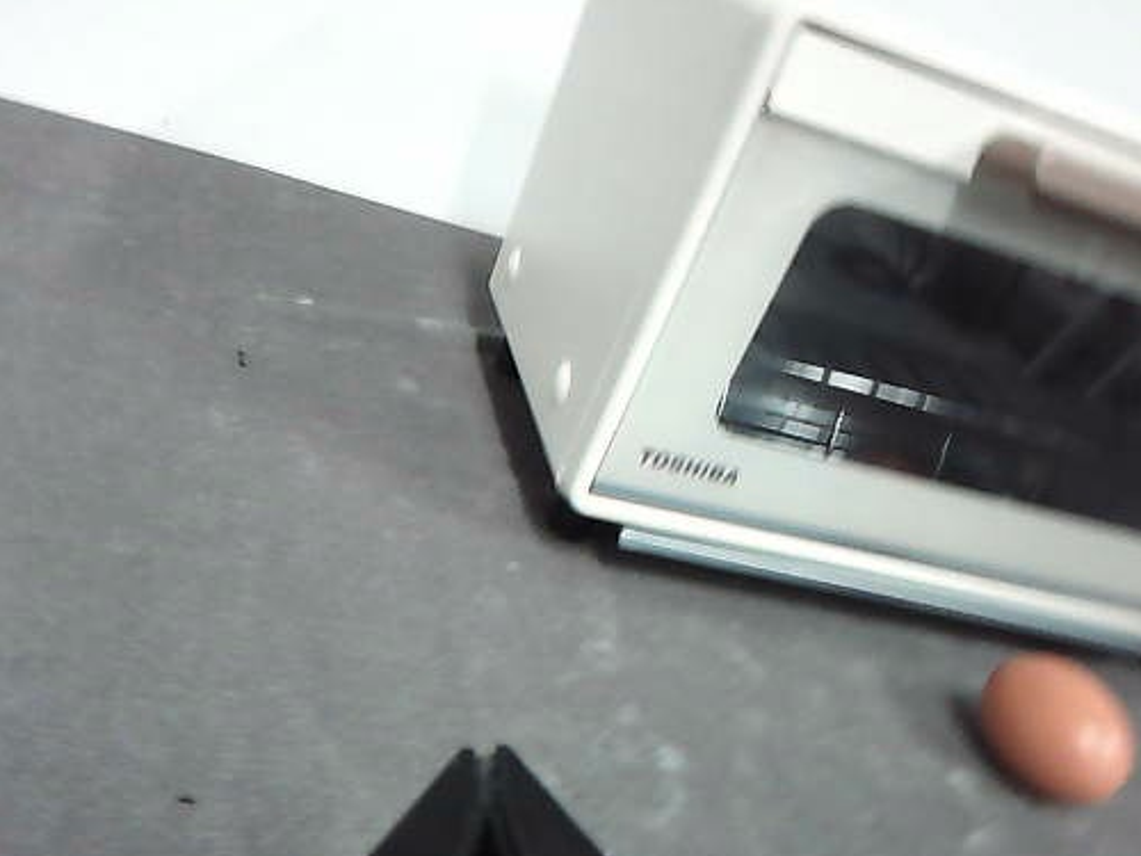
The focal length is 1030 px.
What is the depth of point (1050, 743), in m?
0.376
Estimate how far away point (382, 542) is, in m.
0.379
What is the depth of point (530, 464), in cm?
46.9
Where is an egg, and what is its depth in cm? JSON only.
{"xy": [1057, 727], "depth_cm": 37.7}
